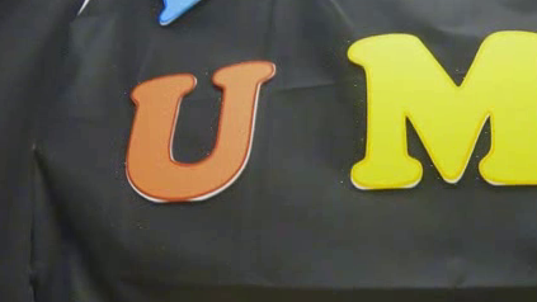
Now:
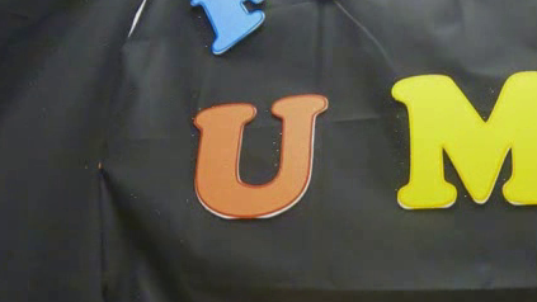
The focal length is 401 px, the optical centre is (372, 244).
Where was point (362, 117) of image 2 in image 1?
[313, 84]
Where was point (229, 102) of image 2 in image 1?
[168, 73]
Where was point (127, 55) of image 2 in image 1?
[74, 31]
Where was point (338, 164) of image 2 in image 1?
[283, 137]
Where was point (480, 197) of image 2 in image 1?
[451, 175]
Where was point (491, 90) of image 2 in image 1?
[466, 51]
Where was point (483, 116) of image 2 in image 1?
[455, 79]
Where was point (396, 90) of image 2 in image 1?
[353, 52]
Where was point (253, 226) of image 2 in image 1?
[185, 210]
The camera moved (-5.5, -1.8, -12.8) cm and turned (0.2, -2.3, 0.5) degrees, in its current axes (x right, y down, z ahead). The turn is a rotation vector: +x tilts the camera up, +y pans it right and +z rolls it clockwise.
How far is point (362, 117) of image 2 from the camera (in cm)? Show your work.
Match in image 1: (313, 84)
Lens distortion: too large to triangulate
Estimated depth ≈ 73.2 cm
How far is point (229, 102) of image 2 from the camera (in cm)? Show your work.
Match in image 1: (168, 73)
Lens distortion: too large to triangulate
Estimated depth ≈ 79.2 cm
